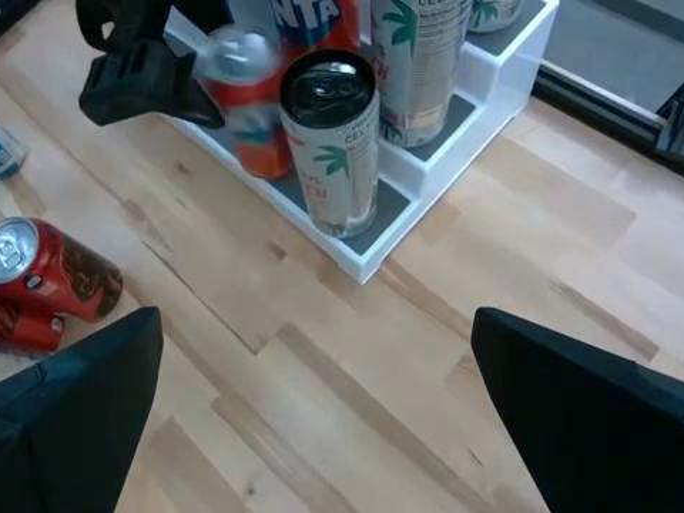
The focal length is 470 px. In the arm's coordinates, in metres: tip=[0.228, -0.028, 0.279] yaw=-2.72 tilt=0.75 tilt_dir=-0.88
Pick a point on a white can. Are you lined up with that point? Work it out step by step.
White can: at (329, 143)
Spot straight below the gripper: (385, 401)
Error right in the picture ≈ -0.013 m
Error up in the picture ≈ 0.127 m
Picture right, in the arm's axes = (cos(yaw), sin(yaw)) = (cos(-2.72), sin(-2.72)) = (-0.912, -0.409)
Picture up, in the arm's axes = (-sin(yaw), cos(yaw)) = (0.409, -0.912)
Move = error right · picture right + error up · picture up = -0.013 · (-0.912, -0.409) + 0.127 · (0.409, -0.912) = (0.064, -0.111) m
New position = tip + move = (0.228, -0.028) + (0.064, -0.111) = (0.292, -0.139) m
Distance to move = √(0.064² + (-0.111)²) = 0.128 m
Lined up (within 0.02 m)? 0.128 ≥ 0.02, so no
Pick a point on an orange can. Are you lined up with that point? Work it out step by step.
Orange can: at (245, 121)
Spot straight below the gripper: (385, 401)
Error right in the picture ≈ -0.081 m
Error up in the picture ≈ 0.189 m
Picture right, in the arm's axes = (cos(yaw), sin(yaw)) = (cos(-2.72), sin(-2.72)) = (-0.912, -0.409)
Picture up, in the arm's axes = (-sin(yaw), cos(yaw)) = (0.409, -0.912)
Move = error right · picture right + error up · picture up = -0.081 · (-0.912, -0.409) + 0.189 · (0.409, -0.912) = (0.151, -0.139) m
New position = tip + move = (0.228, -0.028) + (0.151, -0.139) = (0.379, -0.167) m
Distance to move = √(0.151² + (-0.139)²) = 0.205 m
Lined up (within 0.02 m)? 0.205 ≥ 0.02, so no
